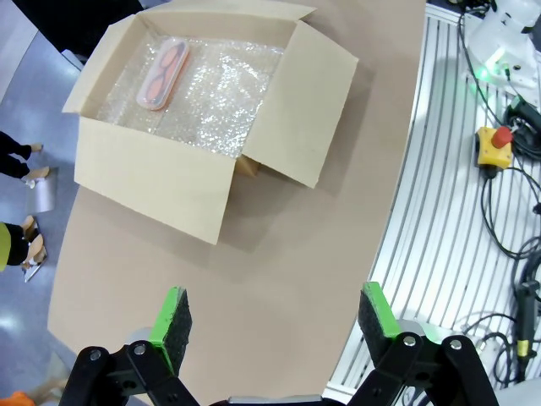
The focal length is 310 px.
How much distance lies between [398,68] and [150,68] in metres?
0.495

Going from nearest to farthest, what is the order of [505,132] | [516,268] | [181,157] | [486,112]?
[181,157] → [505,132] → [516,268] → [486,112]

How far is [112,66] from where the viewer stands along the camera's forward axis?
524 millimetres

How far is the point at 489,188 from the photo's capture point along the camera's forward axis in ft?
1.806

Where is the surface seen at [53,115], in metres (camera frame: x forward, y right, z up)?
(1.824, -1.626, 0.692)

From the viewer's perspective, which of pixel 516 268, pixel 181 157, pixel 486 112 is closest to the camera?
pixel 181 157

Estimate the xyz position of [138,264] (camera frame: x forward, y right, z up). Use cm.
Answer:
(51.8, -24.1, -10.3)

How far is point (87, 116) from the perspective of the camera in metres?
0.517

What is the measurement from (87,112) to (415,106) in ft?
2.294

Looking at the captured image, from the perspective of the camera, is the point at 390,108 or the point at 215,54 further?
the point at 215,54

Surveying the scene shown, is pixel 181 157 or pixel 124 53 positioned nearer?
pixel 181 157

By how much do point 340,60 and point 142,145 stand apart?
34.7 cm

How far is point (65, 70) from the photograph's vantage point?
1895mm

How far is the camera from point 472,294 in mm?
528

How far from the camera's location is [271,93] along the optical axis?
0.408 metres

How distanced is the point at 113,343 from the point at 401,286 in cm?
58.0

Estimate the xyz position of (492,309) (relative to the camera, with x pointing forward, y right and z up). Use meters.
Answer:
(0.510, 0.478, -0.220)

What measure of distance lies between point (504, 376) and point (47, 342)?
2320mm

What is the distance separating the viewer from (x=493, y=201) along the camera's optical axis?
21.62 inches

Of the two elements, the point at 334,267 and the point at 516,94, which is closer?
the point at 334,267

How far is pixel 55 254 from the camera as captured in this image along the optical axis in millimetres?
1602

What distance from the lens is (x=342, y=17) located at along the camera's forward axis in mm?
525

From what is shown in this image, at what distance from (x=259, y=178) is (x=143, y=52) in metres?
0.395
